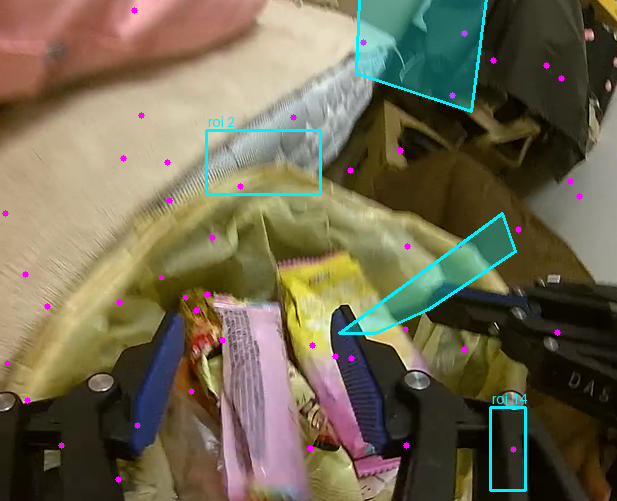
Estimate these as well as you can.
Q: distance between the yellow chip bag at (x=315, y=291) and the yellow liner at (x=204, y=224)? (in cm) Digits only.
7.3
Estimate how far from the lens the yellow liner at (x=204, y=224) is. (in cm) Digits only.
16.5
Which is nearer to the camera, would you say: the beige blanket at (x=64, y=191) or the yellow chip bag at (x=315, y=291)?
beige blanket
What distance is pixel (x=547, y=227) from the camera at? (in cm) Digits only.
39.5
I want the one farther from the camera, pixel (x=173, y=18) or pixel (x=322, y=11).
pixel (x=322, y=11)
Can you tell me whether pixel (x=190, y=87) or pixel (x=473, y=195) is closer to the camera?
pixel (x=190, y=87)
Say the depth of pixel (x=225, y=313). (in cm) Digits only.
15.5
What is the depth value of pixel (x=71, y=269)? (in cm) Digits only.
10.7
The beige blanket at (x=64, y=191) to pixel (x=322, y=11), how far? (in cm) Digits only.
101.0
